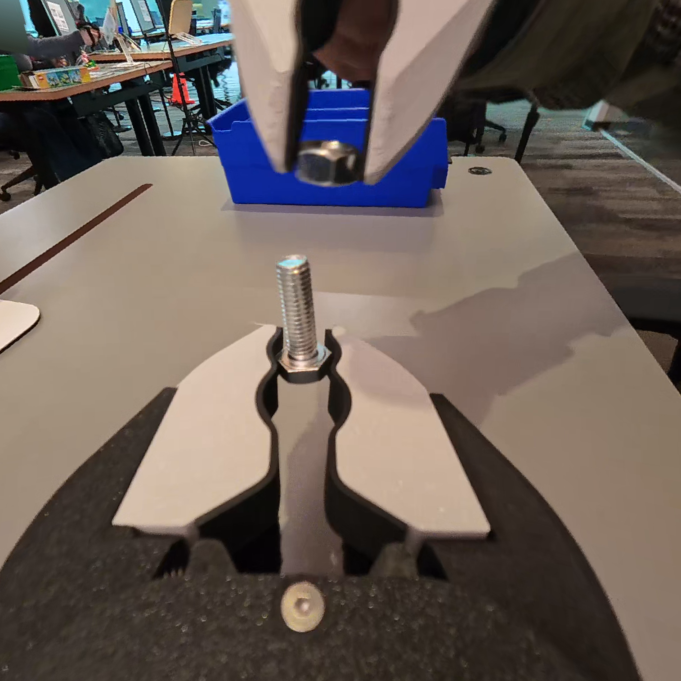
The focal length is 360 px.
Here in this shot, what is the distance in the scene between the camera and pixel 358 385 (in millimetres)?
97

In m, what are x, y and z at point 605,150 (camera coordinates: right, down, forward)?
(2.091, -1.513, 3.208)

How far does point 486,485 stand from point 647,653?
0.16m

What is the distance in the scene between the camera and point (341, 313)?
0.32 m

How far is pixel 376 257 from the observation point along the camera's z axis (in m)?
0.40

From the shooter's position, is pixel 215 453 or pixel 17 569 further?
pixel 215 453

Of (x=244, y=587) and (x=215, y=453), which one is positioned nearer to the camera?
(x=244, y=587)

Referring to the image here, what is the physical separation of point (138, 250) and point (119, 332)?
15.7 centimetres

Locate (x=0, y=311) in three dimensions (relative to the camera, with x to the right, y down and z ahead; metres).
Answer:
(-0.322, -0.027, 0.314)

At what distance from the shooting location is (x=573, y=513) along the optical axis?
19.5 centimetres

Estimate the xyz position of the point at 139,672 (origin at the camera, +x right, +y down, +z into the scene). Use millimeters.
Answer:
(-24, 39, 39)

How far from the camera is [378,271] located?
1.233ft

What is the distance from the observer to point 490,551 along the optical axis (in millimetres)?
62

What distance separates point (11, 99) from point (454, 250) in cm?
239.0

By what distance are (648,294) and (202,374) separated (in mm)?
497

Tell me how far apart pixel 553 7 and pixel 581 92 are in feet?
0.23

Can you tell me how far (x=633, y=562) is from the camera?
179 mm

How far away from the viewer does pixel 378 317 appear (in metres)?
0.32

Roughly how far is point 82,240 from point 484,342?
47.5cm

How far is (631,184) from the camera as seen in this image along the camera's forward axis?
2637 millimetres
